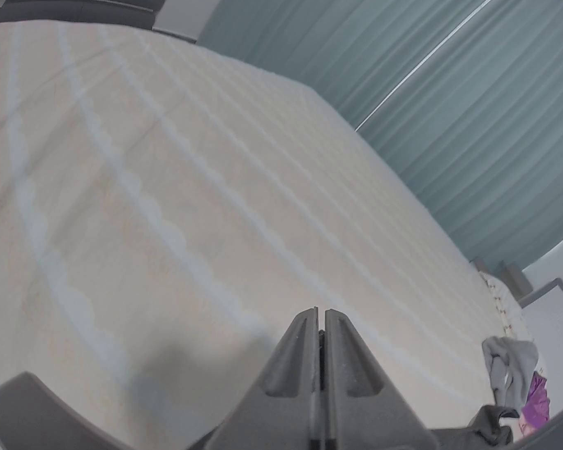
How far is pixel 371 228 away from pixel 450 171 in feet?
3.894

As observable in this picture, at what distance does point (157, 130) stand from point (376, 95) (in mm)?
1349

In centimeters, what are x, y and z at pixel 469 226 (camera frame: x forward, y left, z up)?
(112.3, -128.5, -3.4)

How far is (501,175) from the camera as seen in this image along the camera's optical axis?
0.881 meters

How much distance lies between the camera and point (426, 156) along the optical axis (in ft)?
3.596

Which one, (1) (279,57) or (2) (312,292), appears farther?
(1) (279,57)

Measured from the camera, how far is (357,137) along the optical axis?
33.74 inches

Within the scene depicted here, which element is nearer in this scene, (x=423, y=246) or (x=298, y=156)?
(x=298, y=156)

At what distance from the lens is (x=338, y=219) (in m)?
0.306

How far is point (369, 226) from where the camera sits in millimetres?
357

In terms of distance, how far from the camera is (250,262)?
0.180 m

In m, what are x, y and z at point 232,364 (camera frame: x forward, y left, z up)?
(0.125, 0.034, -0.089)

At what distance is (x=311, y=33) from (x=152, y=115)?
1512 mm

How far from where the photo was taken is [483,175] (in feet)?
3.106

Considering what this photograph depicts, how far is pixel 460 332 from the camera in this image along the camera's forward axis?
331 millimetres

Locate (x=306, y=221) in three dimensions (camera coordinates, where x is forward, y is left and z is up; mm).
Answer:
(260, -30, 4)

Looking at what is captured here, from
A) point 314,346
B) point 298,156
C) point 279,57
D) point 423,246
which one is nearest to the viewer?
point 314,346

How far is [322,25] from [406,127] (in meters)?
0.906

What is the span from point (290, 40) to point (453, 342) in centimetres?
179.4

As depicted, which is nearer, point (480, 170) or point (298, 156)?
point (298, 156)

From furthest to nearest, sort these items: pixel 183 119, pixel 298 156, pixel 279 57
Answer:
pixel 279 57
pixel 298 156
pixel 183 119

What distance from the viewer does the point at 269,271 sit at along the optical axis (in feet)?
0.609

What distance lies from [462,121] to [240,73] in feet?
4.213
